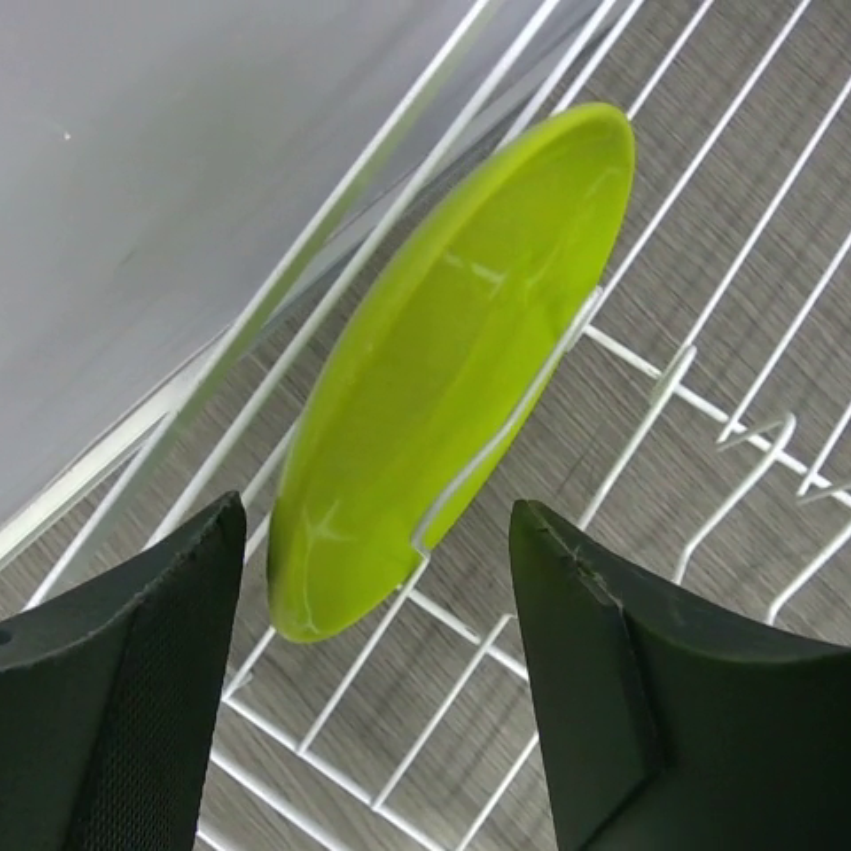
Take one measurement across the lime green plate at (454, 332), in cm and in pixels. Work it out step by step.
Physical size ≈ 12.6 cm
Opposite edges: (292, 638), (576, 109)
Size in pixels = √((576 - 292)² + (638 - 109)²) = 600 px
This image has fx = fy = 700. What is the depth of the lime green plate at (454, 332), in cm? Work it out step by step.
Depth = focal length × physical size / size in pixels = 700 × 12.6 / 600 = 14.7 cm
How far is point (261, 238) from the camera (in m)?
0.25
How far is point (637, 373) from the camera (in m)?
0.26
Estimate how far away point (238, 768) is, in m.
0.24
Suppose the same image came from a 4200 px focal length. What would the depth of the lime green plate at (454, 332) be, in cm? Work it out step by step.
Depth = focal length × physical size / size in pixels = 4200 × 12.6 / 600 = 88.2 cm
